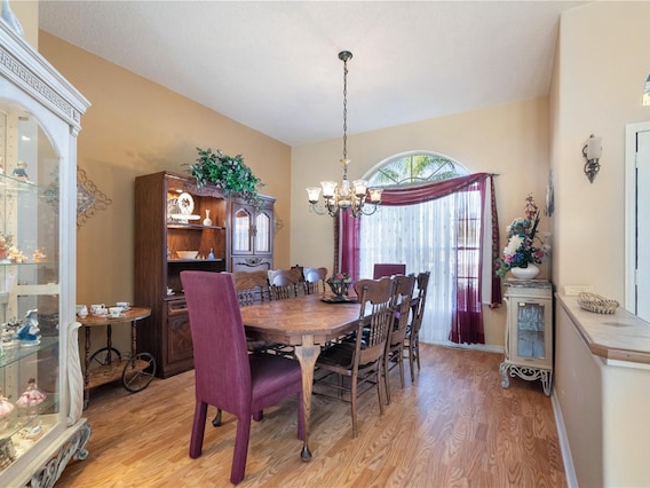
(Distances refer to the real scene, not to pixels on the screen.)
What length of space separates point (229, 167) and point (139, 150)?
2.96 ft

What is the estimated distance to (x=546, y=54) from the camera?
2.83 meters

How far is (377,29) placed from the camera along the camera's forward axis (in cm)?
254

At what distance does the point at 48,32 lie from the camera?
2683mm

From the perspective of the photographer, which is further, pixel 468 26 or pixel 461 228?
pixel 461 228

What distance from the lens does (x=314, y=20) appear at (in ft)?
8.05

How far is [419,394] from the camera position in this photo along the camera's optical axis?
273 centimetres

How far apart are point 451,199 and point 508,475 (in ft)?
10.1

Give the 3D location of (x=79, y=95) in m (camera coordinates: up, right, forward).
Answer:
(0.84, -1.39, 1.83)

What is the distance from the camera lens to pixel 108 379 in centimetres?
263

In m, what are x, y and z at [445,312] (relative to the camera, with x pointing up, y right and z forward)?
(-0.90, 1.60, 4.15)

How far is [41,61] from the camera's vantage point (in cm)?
150

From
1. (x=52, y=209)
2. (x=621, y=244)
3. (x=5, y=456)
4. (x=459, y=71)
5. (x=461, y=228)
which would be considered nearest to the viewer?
(x=5, y=456)

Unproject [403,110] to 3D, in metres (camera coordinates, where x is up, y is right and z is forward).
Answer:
(1.73, 1.02, 4.08)

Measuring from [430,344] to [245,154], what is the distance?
3725 mm

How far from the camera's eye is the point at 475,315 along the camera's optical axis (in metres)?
3.89

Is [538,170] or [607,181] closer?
[607,181]

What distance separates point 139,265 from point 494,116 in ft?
14.5

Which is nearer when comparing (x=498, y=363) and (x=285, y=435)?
(x=285, y=435)

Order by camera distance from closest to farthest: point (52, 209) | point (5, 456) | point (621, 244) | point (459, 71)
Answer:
point (5, 456) → point (52, 209) → point (621, 244) → point (459, 71)

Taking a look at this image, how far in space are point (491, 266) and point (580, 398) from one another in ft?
8.46

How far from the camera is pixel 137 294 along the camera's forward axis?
3.26 m

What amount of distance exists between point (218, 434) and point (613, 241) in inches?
120
